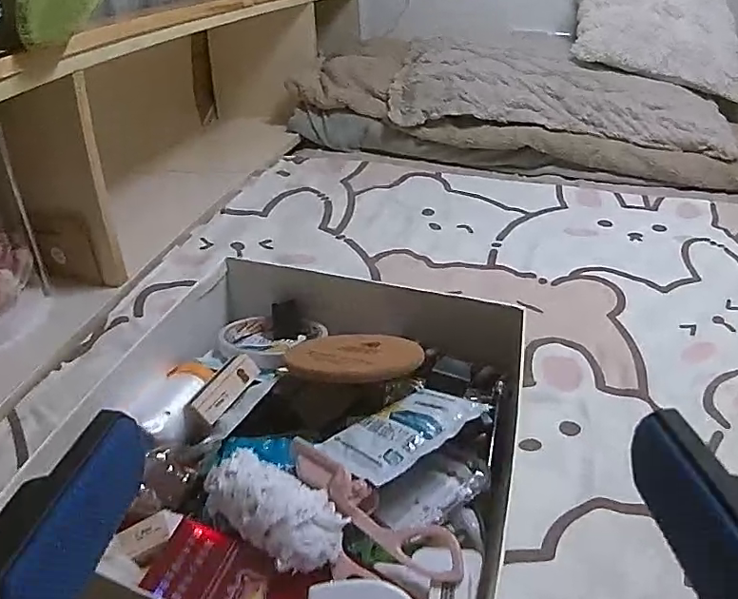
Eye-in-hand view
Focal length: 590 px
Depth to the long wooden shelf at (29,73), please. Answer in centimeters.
about 43.2 centimeters

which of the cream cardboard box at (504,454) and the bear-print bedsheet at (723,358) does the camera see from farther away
the bear-print bedsheet

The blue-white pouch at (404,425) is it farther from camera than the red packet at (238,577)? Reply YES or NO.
YES

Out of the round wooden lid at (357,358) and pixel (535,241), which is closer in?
the round wooden lid at (357,358)

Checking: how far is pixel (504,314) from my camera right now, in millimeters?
about 449 millimeters

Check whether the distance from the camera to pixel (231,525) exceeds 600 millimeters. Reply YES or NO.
NO

